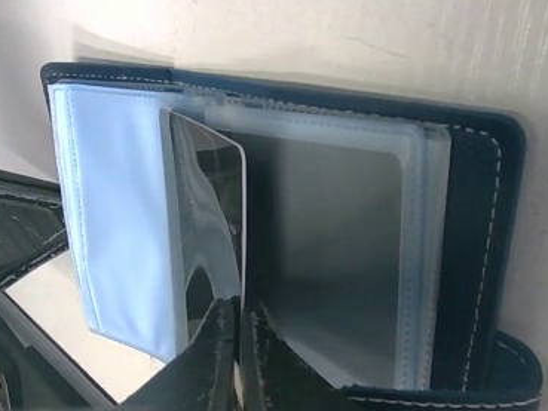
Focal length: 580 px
The vector from the surface at x=437, y=385 to the surface at x=55, y=290 has a length of 21.4cm.
The surface at x=55, y=290 lies at roughly 27.8cm from the camera.
The surface at x=440, y=67 appears at a camera distance of 11.0cm.
From the lens, the surface at x=247, y=364 is about 9.8cm away.
